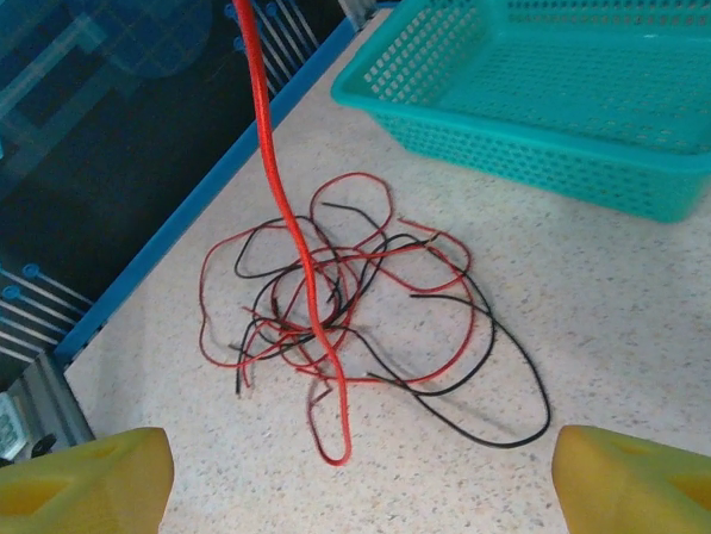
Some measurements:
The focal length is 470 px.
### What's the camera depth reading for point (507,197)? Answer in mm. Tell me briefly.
Close to 426 millimeters.

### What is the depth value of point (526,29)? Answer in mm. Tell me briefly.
About 524 millimeters from the camera.

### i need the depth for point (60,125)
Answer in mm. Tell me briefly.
Somewhere near 572 millimeters.

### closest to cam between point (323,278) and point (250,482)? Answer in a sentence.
That would be point (250,482).

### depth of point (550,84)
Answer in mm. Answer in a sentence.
It's roughly 472 millimeters from the lens.

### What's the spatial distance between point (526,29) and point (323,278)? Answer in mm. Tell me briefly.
Looks like 360 millimeters.

